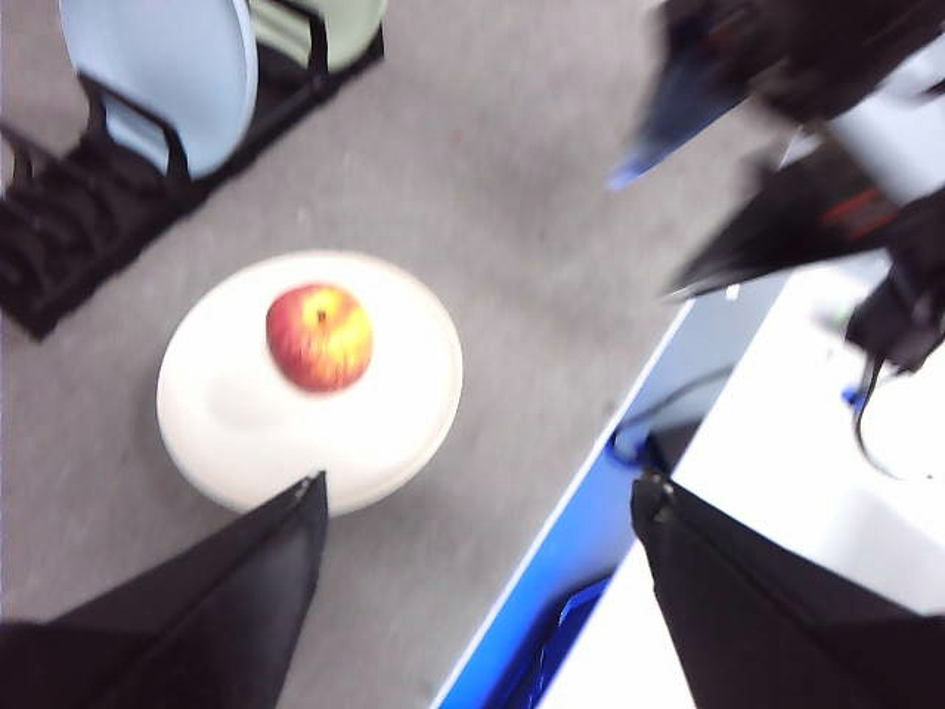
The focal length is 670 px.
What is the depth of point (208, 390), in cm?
46.2
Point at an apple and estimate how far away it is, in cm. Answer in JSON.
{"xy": [319, 336], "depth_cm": 42.8}
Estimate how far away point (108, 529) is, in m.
0.426
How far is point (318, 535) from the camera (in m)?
0.122
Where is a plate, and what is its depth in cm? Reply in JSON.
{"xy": [244, 435], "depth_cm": 45.1}
